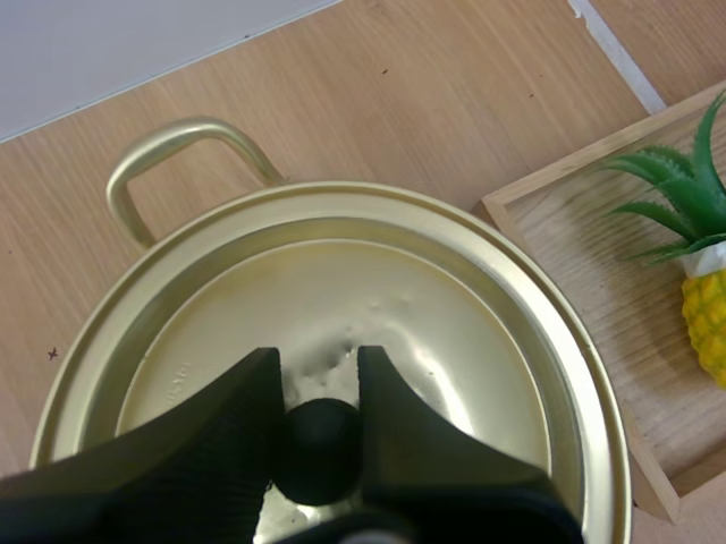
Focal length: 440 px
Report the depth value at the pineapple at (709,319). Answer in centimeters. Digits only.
18.1
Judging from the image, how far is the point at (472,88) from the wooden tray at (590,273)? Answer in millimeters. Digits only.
121
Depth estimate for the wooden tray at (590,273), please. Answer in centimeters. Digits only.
21.9
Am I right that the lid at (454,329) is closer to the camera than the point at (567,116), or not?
yes
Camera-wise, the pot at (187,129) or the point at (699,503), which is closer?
pot at (187,129)
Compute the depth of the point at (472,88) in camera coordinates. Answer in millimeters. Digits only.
249
